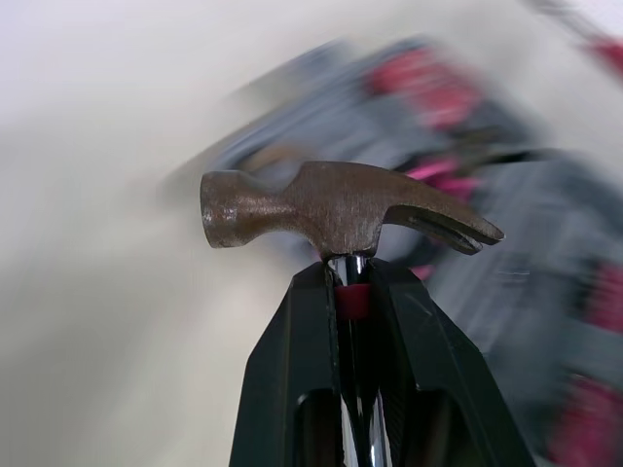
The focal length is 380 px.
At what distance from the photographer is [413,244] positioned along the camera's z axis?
182 mm

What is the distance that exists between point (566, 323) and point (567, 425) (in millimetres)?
49

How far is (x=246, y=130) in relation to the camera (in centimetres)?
19.8

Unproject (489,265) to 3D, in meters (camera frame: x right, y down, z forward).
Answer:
(0.084, 0.014, 0.185)

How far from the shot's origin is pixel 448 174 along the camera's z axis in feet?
0.68

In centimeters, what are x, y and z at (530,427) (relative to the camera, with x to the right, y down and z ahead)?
(8.9, 7.9, 15.7)

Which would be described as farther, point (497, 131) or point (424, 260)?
point (497, 131)

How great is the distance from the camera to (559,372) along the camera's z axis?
174 mm

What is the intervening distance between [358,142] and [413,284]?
0.14 meters

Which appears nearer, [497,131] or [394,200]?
[394,200]

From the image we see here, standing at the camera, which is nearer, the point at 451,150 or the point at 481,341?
the point at 481,341

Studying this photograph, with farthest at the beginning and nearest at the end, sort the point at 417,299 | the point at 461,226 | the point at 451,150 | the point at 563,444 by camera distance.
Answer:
1. the point at 451,150
2. the point at 563,444
3. the point at 461,226
4. the point at 417,299

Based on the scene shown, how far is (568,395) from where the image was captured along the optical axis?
168mm

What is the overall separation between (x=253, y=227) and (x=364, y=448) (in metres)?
0.05

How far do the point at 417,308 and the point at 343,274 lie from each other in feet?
0.08

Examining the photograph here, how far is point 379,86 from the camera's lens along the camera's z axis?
231 millimetres

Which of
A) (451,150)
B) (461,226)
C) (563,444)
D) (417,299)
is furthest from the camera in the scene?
(451,150)

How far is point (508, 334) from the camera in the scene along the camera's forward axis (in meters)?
0.17

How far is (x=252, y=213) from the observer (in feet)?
0.31

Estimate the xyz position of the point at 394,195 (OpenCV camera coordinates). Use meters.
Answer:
(0.020, -0.010, 0.095)

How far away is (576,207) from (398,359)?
224 millimetres

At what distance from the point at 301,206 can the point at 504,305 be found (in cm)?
13.3

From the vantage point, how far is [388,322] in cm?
7.1
